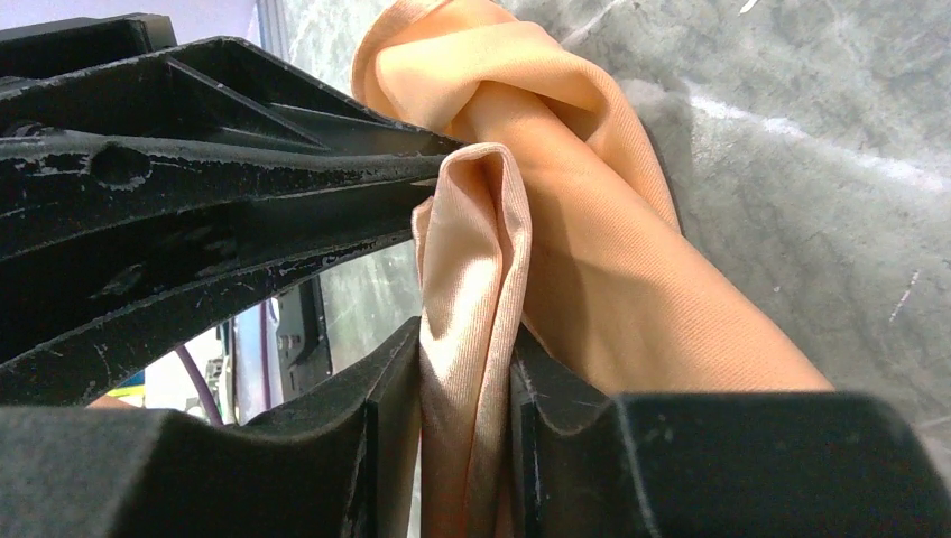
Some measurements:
(1) From the wrist camera view, how far is the napkin at [476, 281] from the fingertips? No need to be exact.
Solution: 4 centimeters
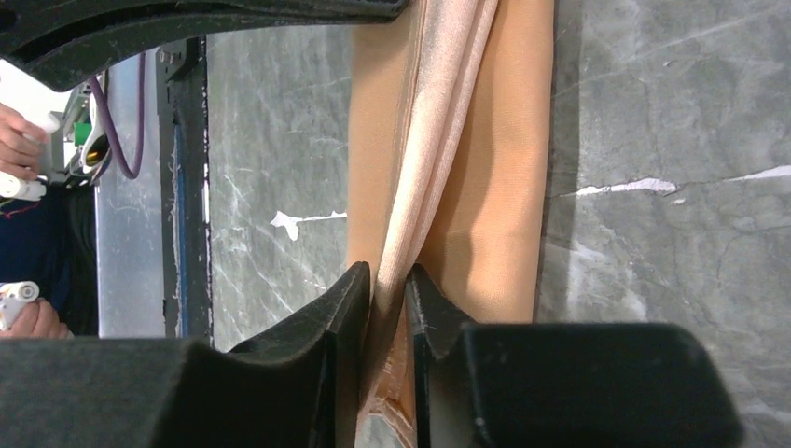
(2) From the wrist camera view, how far is the napkin at [504, 187] from the fingertips? No need to be exact.
Solution: 5 centimeters
